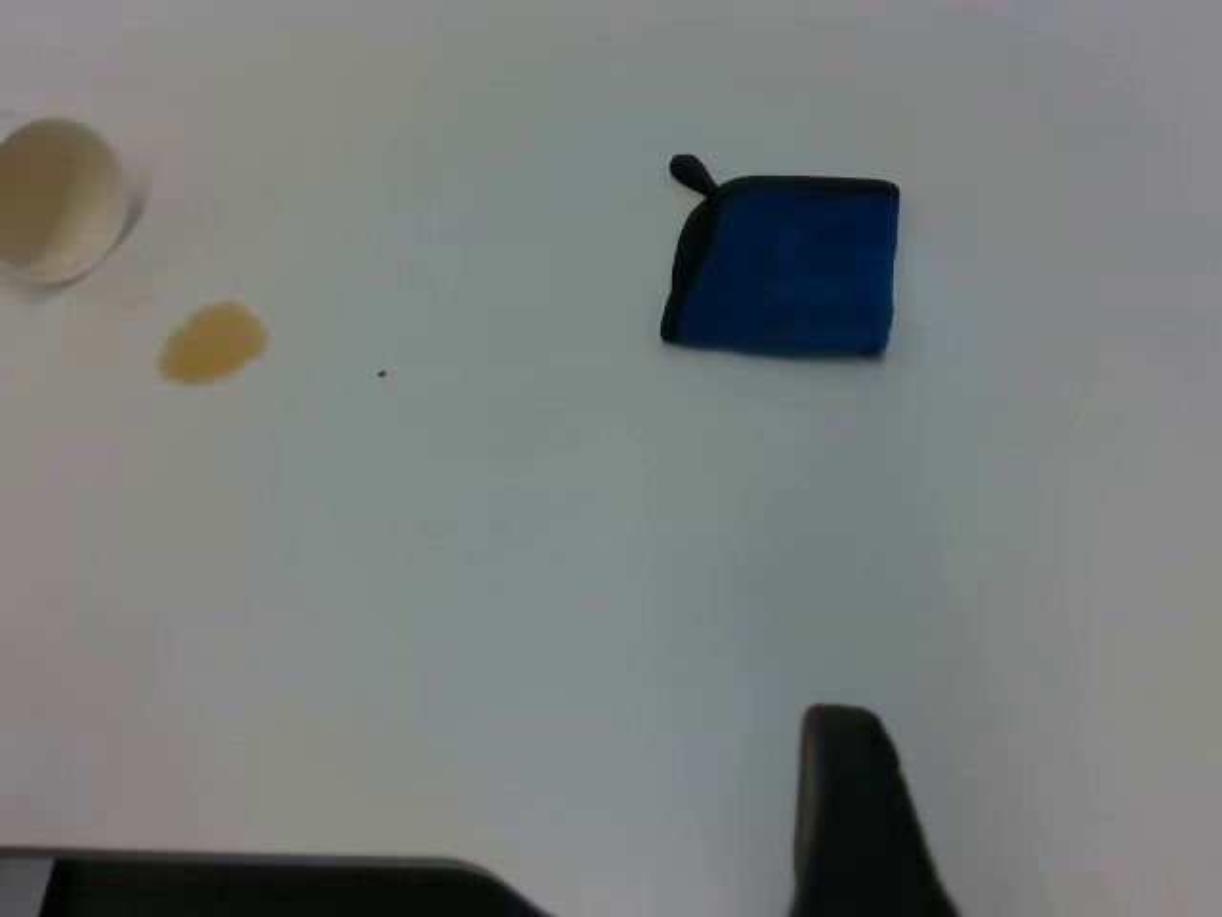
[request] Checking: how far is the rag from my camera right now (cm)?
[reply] 59.7 centimetres
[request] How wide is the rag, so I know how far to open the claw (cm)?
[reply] 11.2 centimetres
